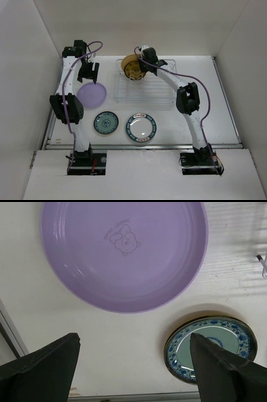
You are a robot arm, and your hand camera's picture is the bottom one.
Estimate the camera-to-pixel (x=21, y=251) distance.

31.2cm

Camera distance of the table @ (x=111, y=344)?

39.2cm

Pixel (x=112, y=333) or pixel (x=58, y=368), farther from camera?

Pixel (x=112, y=333)

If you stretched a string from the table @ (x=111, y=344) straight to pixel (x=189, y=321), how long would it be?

14.1cm

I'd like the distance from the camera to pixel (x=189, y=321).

34.9cm

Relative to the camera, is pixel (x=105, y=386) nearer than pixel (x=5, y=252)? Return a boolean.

False

